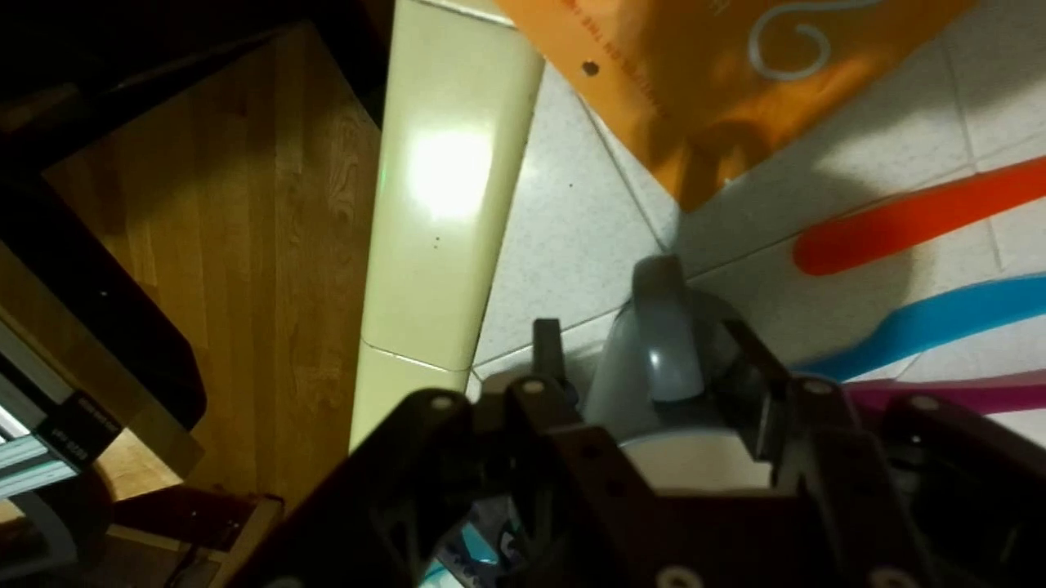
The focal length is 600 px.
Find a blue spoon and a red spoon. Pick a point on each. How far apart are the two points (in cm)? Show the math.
Blue spoon: at (948, 322), depth ≈ 24.2 cm
Red spoon: at (915, 220), depth ≈ 22.1 cm
Offset in the image plane ≈ 4.7 cm
Depth offset = 24.2 - 22.1 = 2.1 cm
Straight-line distance = √(offset in the image plane² + depth offset²) = √(4.7² + 2.1²) = 5.1 cm
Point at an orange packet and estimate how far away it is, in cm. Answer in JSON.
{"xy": [735, 91], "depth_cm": 20.0}
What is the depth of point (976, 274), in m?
0.233
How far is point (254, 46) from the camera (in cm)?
112.5
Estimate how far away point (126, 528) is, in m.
1.787
